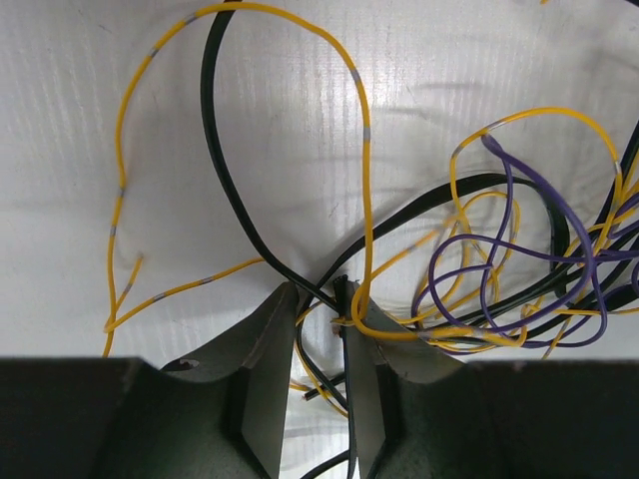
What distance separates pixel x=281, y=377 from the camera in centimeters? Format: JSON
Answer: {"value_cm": 10.9}
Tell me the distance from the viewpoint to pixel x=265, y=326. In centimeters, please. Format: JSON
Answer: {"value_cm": 9.8}
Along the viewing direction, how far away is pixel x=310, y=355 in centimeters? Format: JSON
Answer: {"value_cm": 16.6}
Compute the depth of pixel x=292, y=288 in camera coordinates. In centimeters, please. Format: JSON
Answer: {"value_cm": 14.0}
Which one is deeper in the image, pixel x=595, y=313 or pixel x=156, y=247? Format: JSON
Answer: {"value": "pixel x=595, y=313"}
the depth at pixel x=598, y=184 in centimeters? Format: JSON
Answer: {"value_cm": 15.1}
